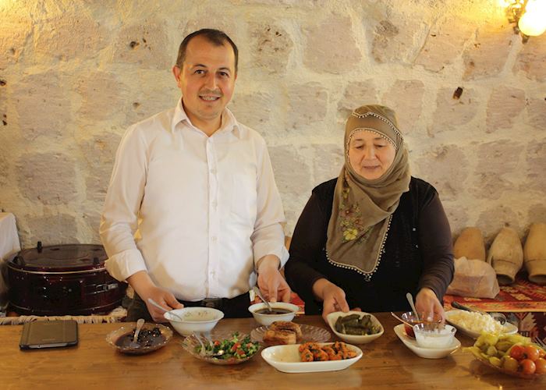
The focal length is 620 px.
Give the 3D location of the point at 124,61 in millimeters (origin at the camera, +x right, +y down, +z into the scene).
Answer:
(-862, -776, 3584)

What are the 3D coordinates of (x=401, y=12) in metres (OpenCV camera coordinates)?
(0.78, -1.11, 3.75)

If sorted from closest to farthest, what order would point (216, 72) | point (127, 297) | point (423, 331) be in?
point (423, 331)
point (216, 72)
point (127, 297)

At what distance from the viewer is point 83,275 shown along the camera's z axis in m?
3.15

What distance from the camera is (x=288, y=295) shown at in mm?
2127

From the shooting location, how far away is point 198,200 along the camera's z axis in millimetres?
2143

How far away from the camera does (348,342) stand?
1.84 metres

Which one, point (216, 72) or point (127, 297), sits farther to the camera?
point (127, 297)

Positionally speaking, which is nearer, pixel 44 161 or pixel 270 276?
pixel 270 276

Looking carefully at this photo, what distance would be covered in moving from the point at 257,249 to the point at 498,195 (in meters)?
2.36

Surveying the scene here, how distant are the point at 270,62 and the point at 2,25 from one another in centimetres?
153

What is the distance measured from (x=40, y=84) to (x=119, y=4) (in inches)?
25.6

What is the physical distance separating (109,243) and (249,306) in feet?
1.72

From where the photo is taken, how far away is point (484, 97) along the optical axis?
392 cm

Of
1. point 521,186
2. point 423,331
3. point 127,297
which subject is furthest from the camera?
point 521,186

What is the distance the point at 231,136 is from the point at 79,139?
1682mm

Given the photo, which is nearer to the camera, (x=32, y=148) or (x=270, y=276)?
(x=270, y=276)

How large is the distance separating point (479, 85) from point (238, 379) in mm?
2966

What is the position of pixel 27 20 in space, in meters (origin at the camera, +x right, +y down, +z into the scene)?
(-1.39, -0.98, 3.49)

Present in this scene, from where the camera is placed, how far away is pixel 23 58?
3.53 meters

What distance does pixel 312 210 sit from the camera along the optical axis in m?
2.42

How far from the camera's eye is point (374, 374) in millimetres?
1618

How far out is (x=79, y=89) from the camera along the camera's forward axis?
11.8 ft
